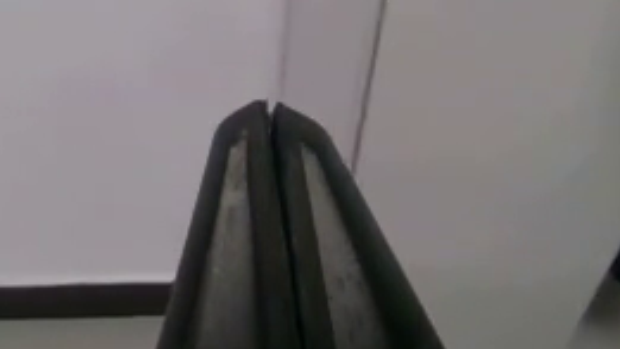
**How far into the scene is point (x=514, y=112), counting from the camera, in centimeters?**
It's about 59.6 centimeters away.

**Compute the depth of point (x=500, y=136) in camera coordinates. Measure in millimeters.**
That's 611 millimeters.

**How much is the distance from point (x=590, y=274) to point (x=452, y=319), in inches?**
Straight line: 5.2 inches.

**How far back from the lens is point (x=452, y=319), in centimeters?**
Its depth is about 77.7 centimeters.

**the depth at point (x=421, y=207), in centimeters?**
I'd estimate 65.1 centimeters.

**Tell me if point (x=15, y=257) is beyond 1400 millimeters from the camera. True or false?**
false

